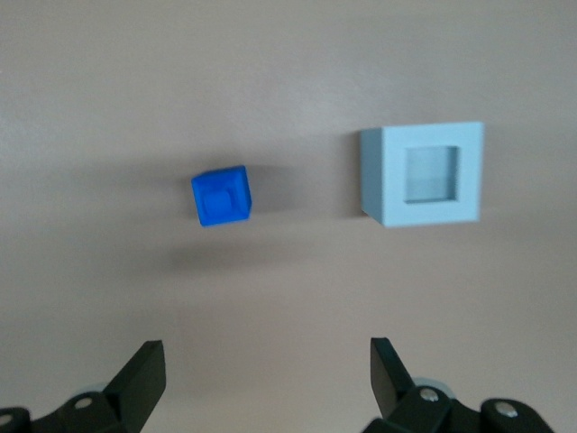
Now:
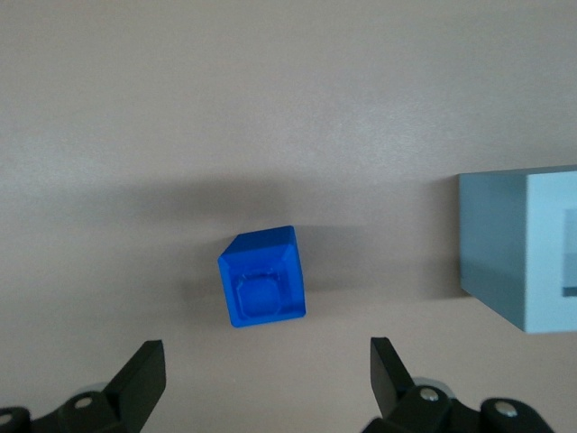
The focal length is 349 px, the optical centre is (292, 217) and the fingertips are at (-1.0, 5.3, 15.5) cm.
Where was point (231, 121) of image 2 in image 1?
[198, 88]
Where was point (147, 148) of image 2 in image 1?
[136, 106]
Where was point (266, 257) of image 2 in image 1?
[224, 179]
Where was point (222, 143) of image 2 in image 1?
[192, 104]
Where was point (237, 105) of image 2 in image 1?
[203, 76]
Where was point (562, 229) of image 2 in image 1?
[404, 162]
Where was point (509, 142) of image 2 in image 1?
[394, 108]
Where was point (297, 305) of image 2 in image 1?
[244, 211]
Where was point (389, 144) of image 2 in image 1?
[311, 108]
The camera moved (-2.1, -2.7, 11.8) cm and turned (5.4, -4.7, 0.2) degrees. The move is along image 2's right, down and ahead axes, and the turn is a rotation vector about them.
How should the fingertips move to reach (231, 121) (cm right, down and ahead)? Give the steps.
Same point in image 1: (198, 88)
Lens distortion: small
Corrected for the turn = (198, 88) rotated by (-5.4, 4.7, -0.2) degrees = (230, 126)
Shift in y = 126 − 121 = 5 px, too small to triangulate
Depth by eye ≈ 26.0 cm
Right of the camera = (x − centre x) × depth / focal length = (231 − 292) × 26.0 / 349 = -4.5 cm
Down from the camera = (y − centre y) × depth / focal length = (121 − 217) × 26.0 / 349 = -7.2 cm
From the fingertips = (right, down, depth) − fingertips = (-4.5, -7.2, 26.0) − (-1.0, 5.3, 15.5) = (-3.5, -12.5, 10.5) cm
If I closed now, would that point be between the fingertips? no
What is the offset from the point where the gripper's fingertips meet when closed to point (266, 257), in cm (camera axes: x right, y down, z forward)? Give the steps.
Same point in image 1: (224, 179)
Lens distortion: small
Corrected for the turn = (224, 179) rotated by (-5.4, 4.7, -0.2) degrees = (254, 213)
Shift in y = 213 − 257 = -44 px
Pixels from centre = 213 − 217 = -4 px
Depth = (focal length × move down − pixels from centre × move ahead) / shift = (349 × (-2.7) − (-4) × 11.8) / (-44) = (-942.3 − (-47.2)) / (-44) = -895.1 / (-44) = 20.3 cm
Right of the camera = (x − centre x) × depth / focal length = (266 − 292) × 20.3 / 349 = -1.5 cm
Down from the camera = (y − centre y) × depth / focal length = (257 − 217) × 20.3 / 349 = 2.3 cm
From the fingertips = (right, down, depth) − fingertips = (-1.5, 2.3, 20.3) − (-1.0, 5.3, 15.5) = (-0.5, -3.0, 4.8) cm
If I closed now, would that point be between the fingertips? no
